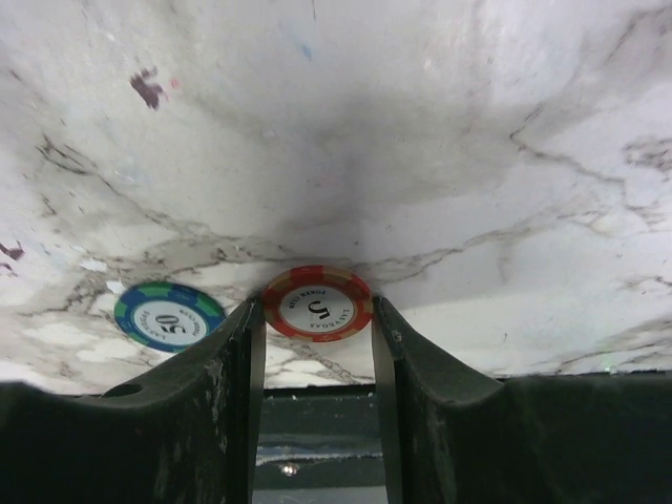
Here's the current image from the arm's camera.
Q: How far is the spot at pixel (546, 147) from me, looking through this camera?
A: Approx. 11 cm
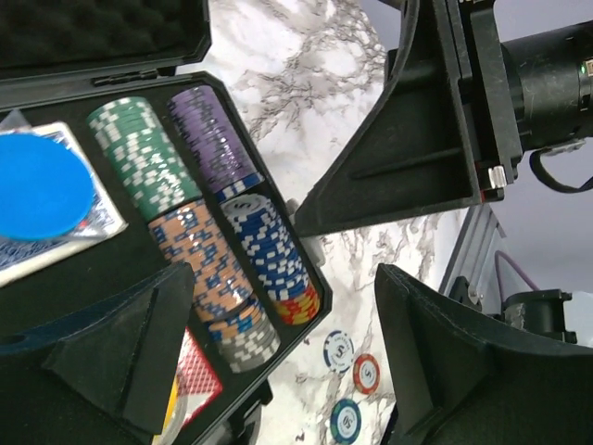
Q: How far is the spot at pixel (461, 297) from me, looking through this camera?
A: Approx. 54 cm
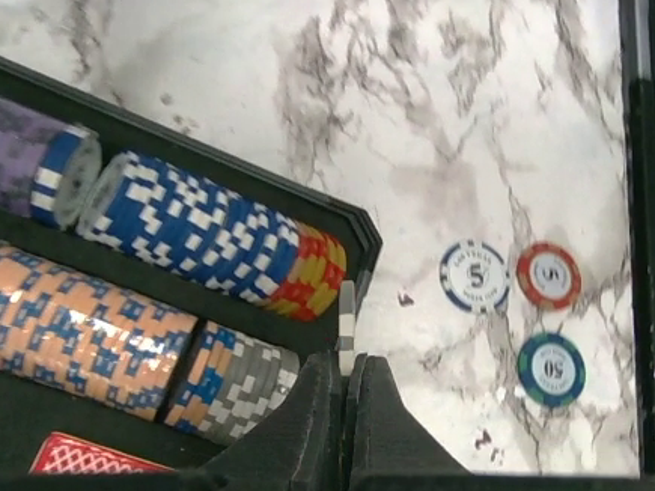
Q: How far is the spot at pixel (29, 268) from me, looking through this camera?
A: Approx. 20 cm
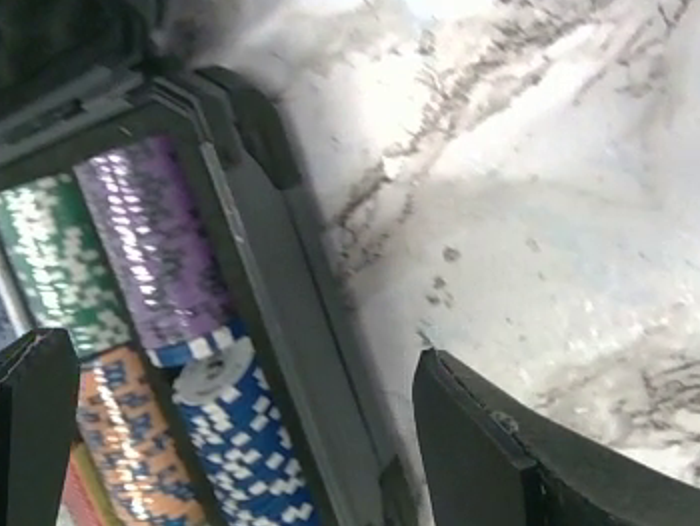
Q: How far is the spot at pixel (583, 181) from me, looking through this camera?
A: Approx. 25 cm
